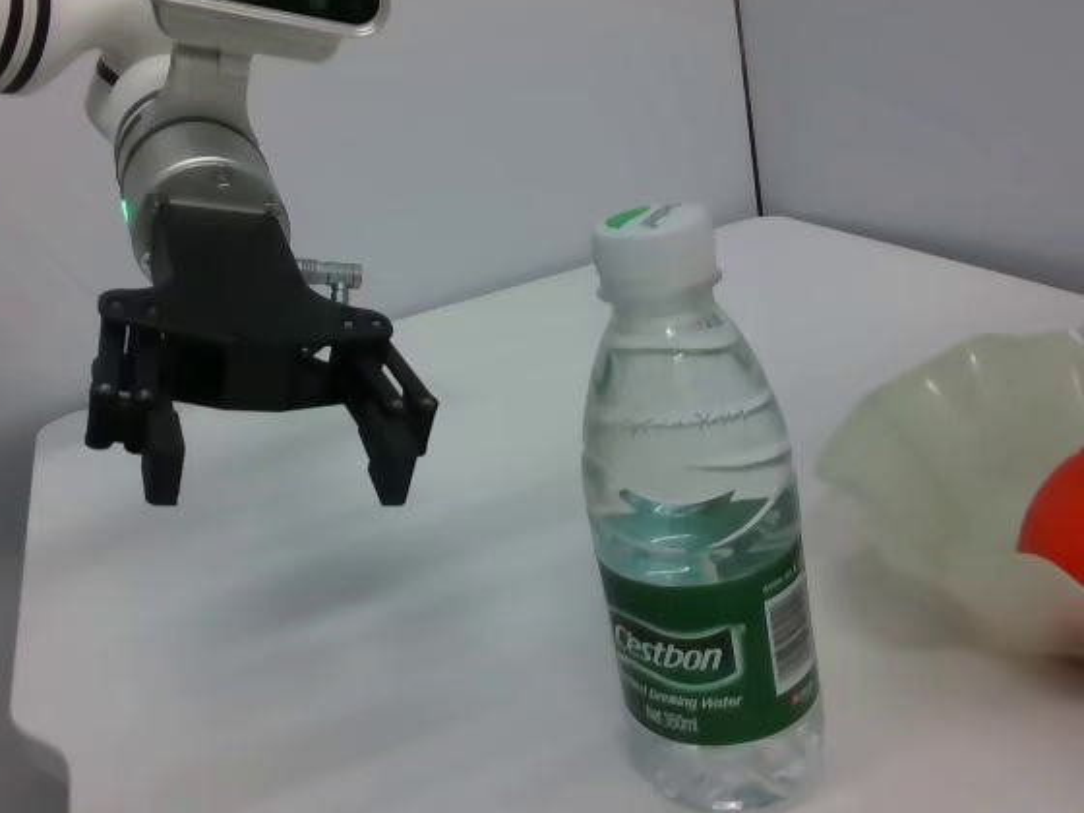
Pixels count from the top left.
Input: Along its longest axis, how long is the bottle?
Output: roughly 18.1 centimetres
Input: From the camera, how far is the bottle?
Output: roughly 31.7 centimetres
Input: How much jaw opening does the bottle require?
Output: roughly 5.9 centimetres
